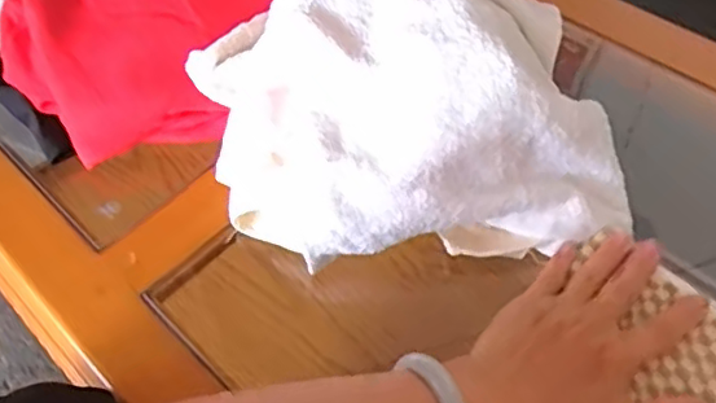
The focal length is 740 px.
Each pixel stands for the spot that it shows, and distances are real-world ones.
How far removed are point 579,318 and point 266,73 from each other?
27.6cm

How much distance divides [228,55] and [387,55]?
135mm

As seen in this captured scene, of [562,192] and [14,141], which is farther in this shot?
[14,141]

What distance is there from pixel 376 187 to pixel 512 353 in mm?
133

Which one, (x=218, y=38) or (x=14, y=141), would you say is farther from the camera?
(x=14, y=141)

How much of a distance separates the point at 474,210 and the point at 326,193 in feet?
0.328

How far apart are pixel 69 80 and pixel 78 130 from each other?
41mm

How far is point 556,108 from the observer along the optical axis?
497 mm

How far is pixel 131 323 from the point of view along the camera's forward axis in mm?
527

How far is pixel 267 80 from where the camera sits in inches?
21.41

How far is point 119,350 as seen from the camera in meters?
0.522

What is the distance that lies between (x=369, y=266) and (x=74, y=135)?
43.6 centimetres

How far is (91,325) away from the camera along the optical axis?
1.723 feet

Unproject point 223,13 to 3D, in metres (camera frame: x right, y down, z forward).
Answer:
(-0.108, -0.151, 0.577)

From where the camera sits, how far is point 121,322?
1.730 ft

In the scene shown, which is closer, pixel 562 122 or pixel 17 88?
pixel 562 122

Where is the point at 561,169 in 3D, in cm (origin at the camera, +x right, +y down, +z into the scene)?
(13.9, -2.3, 51.8)

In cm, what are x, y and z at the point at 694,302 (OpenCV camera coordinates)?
(21.7, 6.5, 50.2)

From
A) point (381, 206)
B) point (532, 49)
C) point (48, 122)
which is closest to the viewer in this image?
point (381, 206)

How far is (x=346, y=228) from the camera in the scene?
501 millimetres

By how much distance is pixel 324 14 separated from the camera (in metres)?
0.535

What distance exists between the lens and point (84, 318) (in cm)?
52.6

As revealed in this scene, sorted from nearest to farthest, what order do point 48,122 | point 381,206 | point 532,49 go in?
point 381,206
point 532,49
point 48,122
